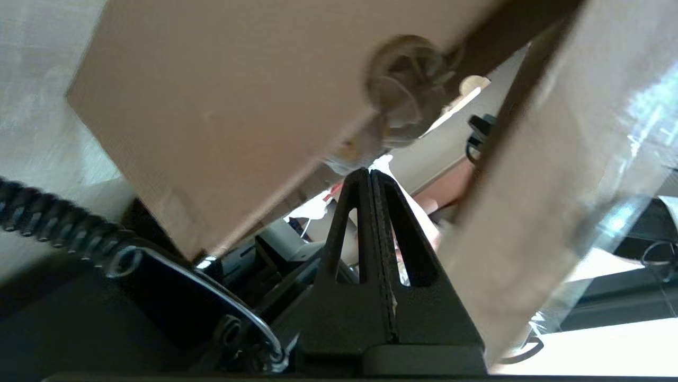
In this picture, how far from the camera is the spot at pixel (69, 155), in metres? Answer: Around 0.227 m
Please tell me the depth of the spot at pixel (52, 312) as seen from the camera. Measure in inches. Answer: Around 11.6 in
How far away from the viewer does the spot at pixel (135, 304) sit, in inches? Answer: Around 12.6 in
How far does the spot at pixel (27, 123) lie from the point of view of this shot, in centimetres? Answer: Around 18.3 cm
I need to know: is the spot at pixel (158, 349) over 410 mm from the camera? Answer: No
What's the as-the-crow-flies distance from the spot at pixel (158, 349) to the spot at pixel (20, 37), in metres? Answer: Around 0.251 m
